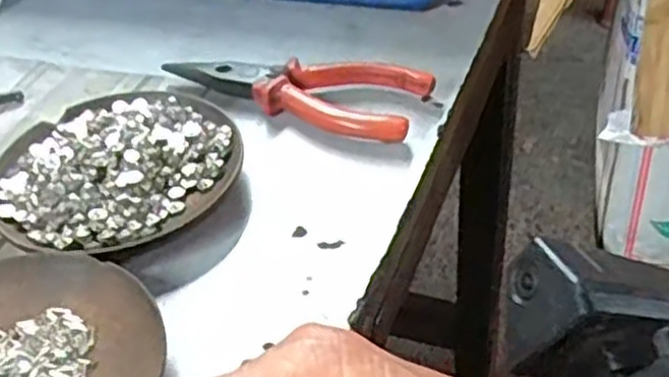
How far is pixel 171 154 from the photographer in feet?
1.195

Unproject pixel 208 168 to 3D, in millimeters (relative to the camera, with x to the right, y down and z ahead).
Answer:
(-57, -9, 362)

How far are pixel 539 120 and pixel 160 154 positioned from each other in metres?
1.253

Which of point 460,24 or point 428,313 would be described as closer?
point 460,24

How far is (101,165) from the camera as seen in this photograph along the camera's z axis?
0.354m

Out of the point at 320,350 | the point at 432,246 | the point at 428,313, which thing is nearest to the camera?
the point at 320,350

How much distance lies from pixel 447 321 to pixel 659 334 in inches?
25.70

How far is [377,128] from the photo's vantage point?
38.4 centimetres

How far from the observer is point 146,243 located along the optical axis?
0.329 m

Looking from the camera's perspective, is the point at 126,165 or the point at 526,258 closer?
the point at 526,258

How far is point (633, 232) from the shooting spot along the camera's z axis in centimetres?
47.3

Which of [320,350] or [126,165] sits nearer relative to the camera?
[320,350]

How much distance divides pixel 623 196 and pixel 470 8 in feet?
0.475

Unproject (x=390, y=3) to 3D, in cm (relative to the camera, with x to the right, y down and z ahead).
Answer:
(3.5, -11.4, 49.1)

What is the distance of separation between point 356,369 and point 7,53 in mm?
405

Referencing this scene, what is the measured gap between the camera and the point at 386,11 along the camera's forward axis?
490mm

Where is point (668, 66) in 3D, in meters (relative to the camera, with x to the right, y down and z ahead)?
(0.148, -0.054, 0.355)

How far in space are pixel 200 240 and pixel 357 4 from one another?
0.216m

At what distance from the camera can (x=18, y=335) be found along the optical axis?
29.5 centimetres

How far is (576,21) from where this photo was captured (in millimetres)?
1758

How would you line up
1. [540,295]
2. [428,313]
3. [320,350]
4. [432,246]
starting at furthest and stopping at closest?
[432,246] > [428,313] > [540,295] > [320,350]

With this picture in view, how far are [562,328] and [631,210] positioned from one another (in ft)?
0.985

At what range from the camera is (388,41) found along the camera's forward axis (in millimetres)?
468
